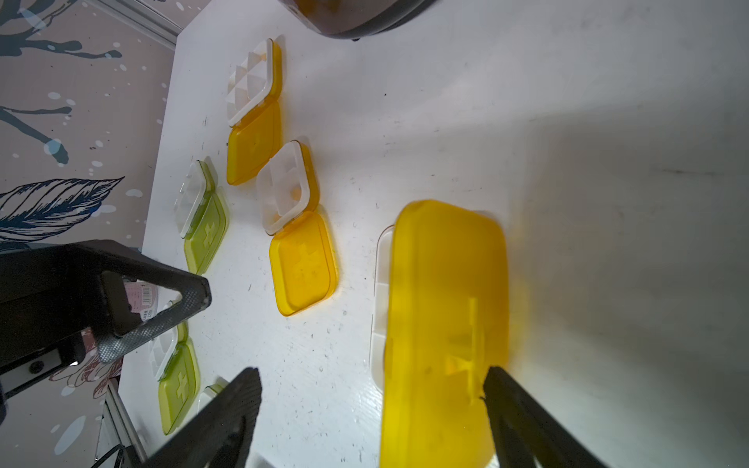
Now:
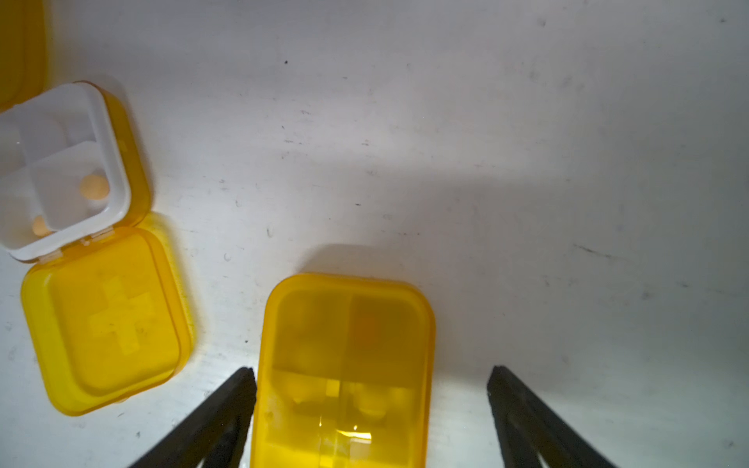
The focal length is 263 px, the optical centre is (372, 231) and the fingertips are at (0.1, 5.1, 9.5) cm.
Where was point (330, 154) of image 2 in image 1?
[413, 143]
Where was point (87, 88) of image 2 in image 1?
[294, 142]
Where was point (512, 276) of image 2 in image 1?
[578, 211]
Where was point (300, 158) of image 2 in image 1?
[395, 152]
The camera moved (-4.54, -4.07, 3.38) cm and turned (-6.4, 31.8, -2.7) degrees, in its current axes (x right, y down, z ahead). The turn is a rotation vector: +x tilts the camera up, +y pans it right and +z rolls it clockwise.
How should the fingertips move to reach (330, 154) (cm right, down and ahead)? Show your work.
Match in image 1: (413, 143)
Lens distortion: small
Corrected for the turn = (413, 143) rotated by (6.4, -31.8, 2.7) degrees = (265, 99)
Shift in x = 265 − 330 = -65 px
Pixels from centre = 265 − 372 = -107 px
Depth = (focal length × move right − pixels from centre × move ahead) ÷ shift = (263 × (-4.54) − (-107) × 3.38) ÷ (-65) = (-1194.02 − (-361.66)) ÷ (-65) = -832.36 ÷ (-65) = 12.8 cm
Right of the camera ≈ -2.0 cm
Down from the camera ≈ -3.5 cm
Offset = (right, down, depth) − fingertips = (-2.0, -3.5, 12.8) − (0.1, 5.1, 9.5) = (-2.1, -8.6, 3.3) cm
Between the fingers? no
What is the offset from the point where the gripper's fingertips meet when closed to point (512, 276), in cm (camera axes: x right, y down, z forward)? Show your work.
Match in image 1: (578, 211)
Lens distortion: small
Corrected for the turn = (578, 211) rotated by (6.4, -31.8, 2.7) degrees = (403, 193)
Shift in x = 403 − 512 = -109 px
Pixels from centre = 403 − 372 = 31 px
Depth = (focal length × move right − pixels from centre × move ahead) ÷ shift = (263 × (-4.54) − 31 × 3.38) ÷ (-109) = (-1194.02 − 104.78) ÷ (-109) = -1298.8 ÷ (-109) = 11.9 cm
Right of the camera = (x − centre x) × depth ÷ focal length = (512 − 372) × 11.9 ÷ 263 = 6.3 cm
Down from the camera = (y − centre y) × depth ÷ focal length = (276 − 231) × 11.9 ÷ 263 = 2.0 cm
Offset = (right, down, depth) − fingertips = (6.3, 2.0, 11.9) − (0.1, 5.1, 9.5) = (6.2, -3.1, 2.4) cm
Between the fingers? no
